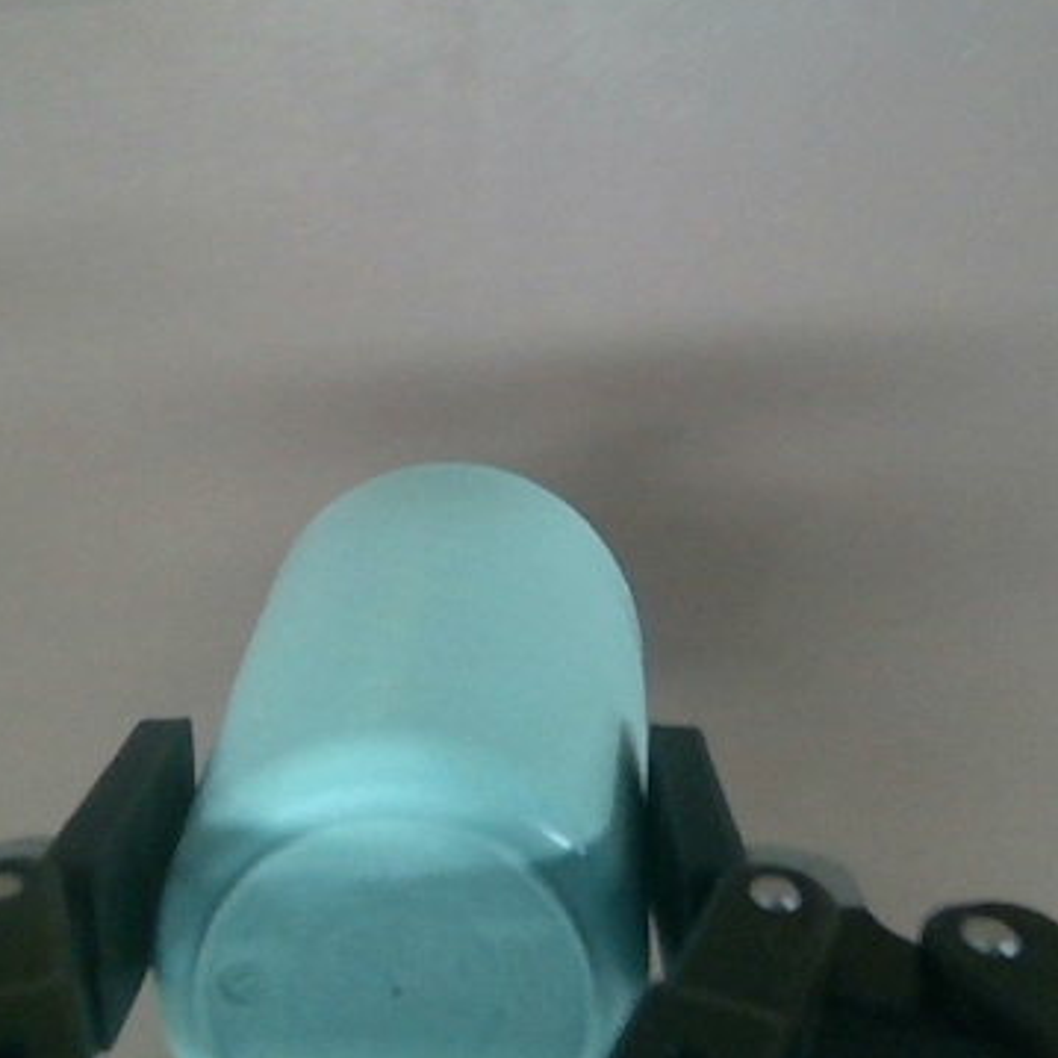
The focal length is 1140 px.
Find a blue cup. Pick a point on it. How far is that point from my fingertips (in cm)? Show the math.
Where the fingertips would meet: pixel (427, 779), depth ≈ 16.4 cm
Blue cup: pixel (408, 888), depth ≈ 11.4 cm
Forward = object depth − fingertip depth = 11.4 − 16.4 = -5.0 cm
Right of the fingertips ≈ 0.1 cm
Down from the fingertips ≈ -0.7 cm
Total distance = √(forward² + right² + down²) = √((-5.0)² + 0.1² + (-0.7)²) = 5.0 cm
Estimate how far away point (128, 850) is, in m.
0.127
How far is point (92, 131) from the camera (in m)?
0.384
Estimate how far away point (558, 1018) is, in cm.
11.7
